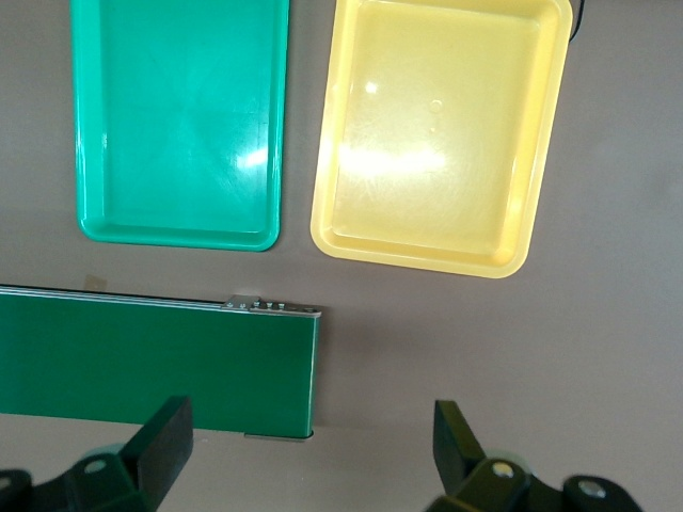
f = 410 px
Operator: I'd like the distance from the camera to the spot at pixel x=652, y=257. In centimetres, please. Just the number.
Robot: 52.1
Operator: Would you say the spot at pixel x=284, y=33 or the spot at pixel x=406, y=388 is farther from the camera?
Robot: spot at pixel x=406, y=388
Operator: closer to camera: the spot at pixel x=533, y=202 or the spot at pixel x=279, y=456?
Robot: spot at pixel x=533, y=202
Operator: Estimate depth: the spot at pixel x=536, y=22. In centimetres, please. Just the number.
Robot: 48.0
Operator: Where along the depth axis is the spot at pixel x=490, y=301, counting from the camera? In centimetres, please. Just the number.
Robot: 53.4
